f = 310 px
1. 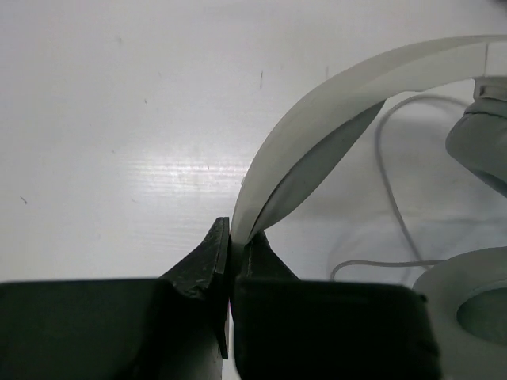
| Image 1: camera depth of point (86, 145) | 322 millimeters |
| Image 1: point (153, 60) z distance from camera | 308 millimeters |
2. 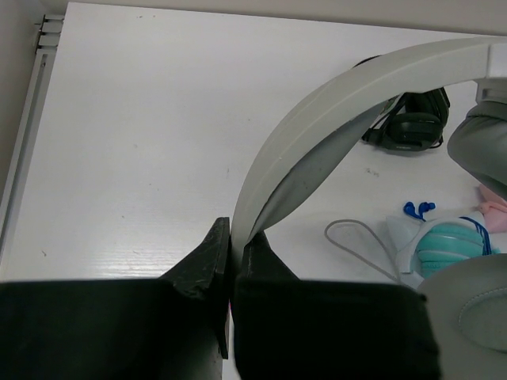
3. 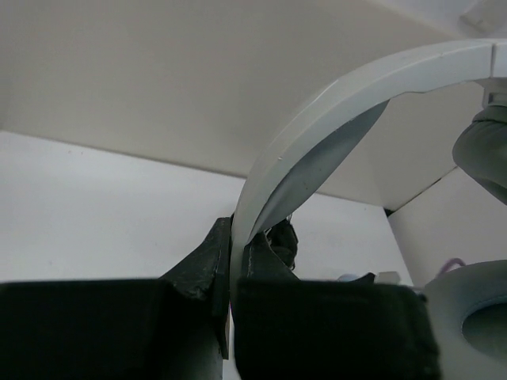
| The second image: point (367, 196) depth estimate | 505 millimeters |
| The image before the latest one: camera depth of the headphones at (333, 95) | 98 millimeters |
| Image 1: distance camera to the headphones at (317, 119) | 99 millimeters |
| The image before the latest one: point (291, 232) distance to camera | 478 millimeters |
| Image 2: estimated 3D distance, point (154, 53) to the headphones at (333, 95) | 538 millimeters |
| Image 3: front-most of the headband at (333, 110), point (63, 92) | the headband at (333, 110) |
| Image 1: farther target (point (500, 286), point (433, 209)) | point (433, 209) |
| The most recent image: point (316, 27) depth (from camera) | 530 millimeters |
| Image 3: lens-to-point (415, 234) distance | 1014 millimeters |
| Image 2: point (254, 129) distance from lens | 522 millimeters |
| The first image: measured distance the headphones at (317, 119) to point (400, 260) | 251 millimeters |
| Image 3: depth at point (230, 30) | 521 millimeters |
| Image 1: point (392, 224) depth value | 298 millimeters |
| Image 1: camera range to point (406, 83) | 93 millimeters |
